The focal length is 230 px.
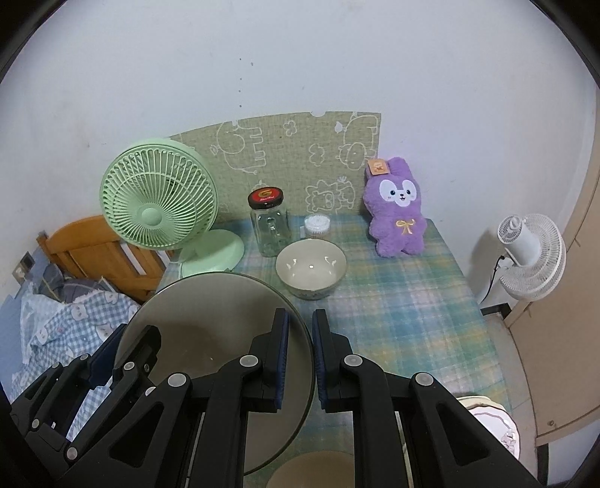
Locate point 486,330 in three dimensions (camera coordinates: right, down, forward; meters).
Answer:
(0.358, 0.140, 0.316)

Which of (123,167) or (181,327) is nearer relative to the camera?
(181,327)

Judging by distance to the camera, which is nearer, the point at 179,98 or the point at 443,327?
the point at 443,327

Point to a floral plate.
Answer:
(495, 424)

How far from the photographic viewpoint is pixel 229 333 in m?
0.15

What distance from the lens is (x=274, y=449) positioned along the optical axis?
8.7cm

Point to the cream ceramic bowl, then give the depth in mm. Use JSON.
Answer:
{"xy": [310, 268], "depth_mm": 435}

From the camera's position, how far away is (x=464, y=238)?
636 millimetres

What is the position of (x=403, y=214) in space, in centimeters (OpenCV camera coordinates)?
(21.7, -8.8, 43.9)

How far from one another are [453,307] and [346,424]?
292 mm

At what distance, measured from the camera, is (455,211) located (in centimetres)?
56.8

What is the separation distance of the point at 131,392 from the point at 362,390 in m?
0.10

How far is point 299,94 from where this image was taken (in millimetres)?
388

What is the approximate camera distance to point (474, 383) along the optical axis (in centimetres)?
25.3

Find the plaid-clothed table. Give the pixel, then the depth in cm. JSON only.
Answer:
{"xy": [413, 300], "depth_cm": 39.3}

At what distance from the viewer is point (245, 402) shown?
65 mm

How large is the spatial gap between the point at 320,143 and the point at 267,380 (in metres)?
0.49

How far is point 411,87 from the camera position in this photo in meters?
0.35

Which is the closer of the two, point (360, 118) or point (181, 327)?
point (181, 327)

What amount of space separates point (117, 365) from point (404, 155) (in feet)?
1.97
